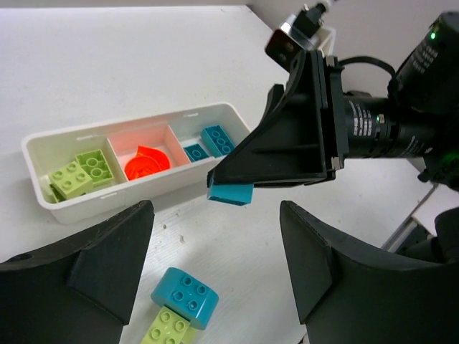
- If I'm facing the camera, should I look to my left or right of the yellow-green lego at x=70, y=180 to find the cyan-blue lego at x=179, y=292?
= left
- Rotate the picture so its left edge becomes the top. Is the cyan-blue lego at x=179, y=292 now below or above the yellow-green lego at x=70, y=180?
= below
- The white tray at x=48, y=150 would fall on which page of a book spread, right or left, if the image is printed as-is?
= left
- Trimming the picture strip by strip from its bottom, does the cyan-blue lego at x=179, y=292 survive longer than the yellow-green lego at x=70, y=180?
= no
